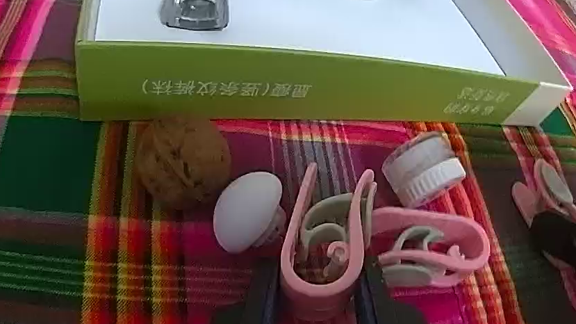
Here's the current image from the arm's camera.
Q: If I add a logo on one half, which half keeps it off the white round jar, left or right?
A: Left.
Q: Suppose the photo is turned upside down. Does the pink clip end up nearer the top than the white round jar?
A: Yes.
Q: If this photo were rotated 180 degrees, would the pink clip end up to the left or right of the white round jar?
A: Right.
